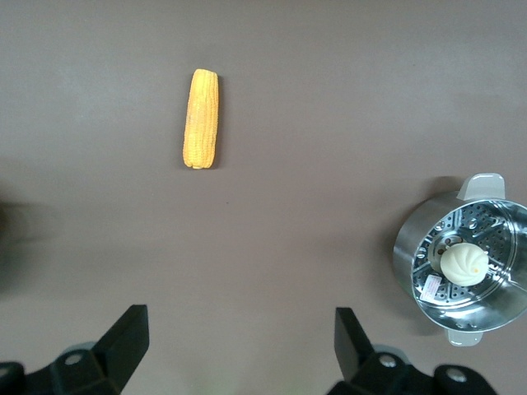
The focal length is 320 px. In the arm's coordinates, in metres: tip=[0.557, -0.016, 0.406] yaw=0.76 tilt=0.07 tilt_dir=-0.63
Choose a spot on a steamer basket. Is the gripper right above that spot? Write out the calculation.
Steamer basket: pixel (411, 251)
Spot straight below the gripper: (254, 190)
Error right in the picture: about 0.261 m
Error up in the picture: about -0.099 m
Picture right, in the arm's axes = (cos(yaw), sin(yaw)) = (cos(0.76), sin(0.76)) = (0.725, 0.689)
Picture up, in the arm's axes = (-sin(yaw), cos(yaw)) = (-0.689, 0.725)
Move = error right * picture right + error up * picture up = 0.261 * (0.725, 0.689) + (-0.099) * (-0.689, 0.725) = (0.257, 0.108) m
Target = tip + move = (0.557, -0.016) + (0.257, 0.108) = (0.814, 0.092) m
Length of the move = sqrt(0.257^2 + 0.108^2) = 0.279 m
Lined up (within 0.02 m)? 0.279 >= 0.02, so no
